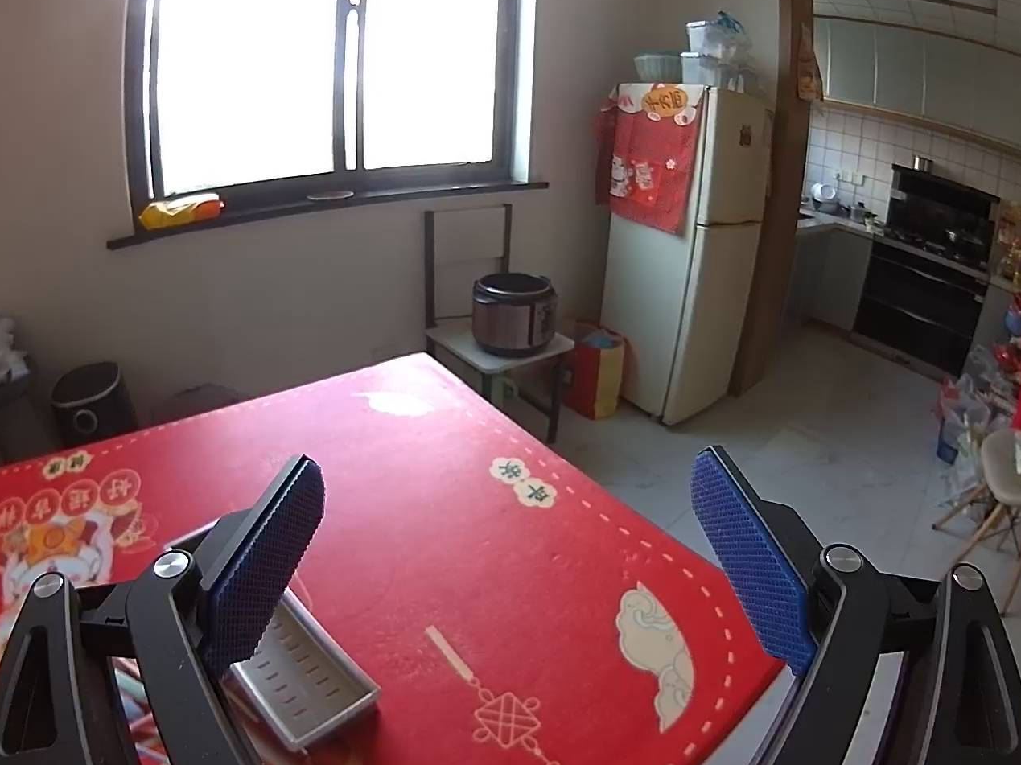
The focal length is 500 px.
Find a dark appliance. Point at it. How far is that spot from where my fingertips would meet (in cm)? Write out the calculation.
Where the fingertips would meet: at (505, 466), depth ≈ 12.9 cm
Dark appliance: at (512, 308), depth ≈ 151.2 cm
Forward = object depth - fingertip depth = 151.2 - 12.9 = 138.3 cm
Right of the fingertips ≈ 3.4 cm
Down from the fingertips ≈ -10.1 cm
Straight-line distance = √(forward² + right² + down²) = √(138.3² + 3.4² + (-10.1)²) = 138.7 cm
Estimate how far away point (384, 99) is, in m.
1.556
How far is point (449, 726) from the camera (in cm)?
31.8
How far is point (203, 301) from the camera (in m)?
1.274
